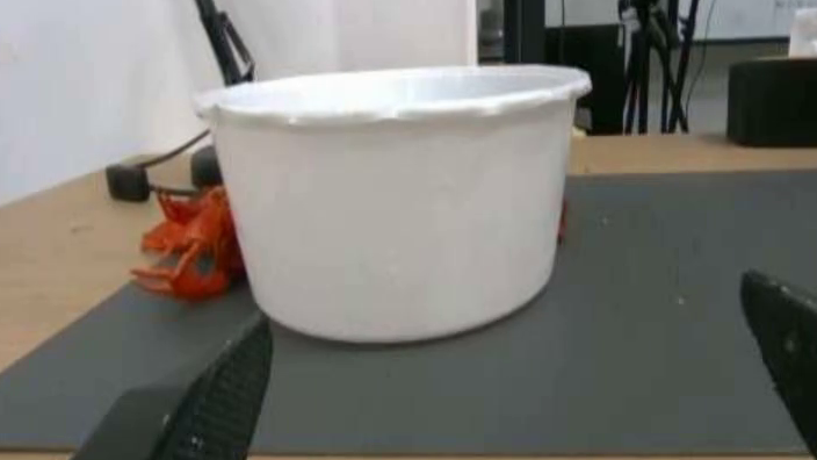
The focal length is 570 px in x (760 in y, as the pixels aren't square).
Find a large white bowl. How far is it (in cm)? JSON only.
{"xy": [396, 194], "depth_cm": 25.1}
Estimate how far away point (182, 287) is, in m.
0.335
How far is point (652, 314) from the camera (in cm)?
30.1
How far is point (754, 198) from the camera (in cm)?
48.2
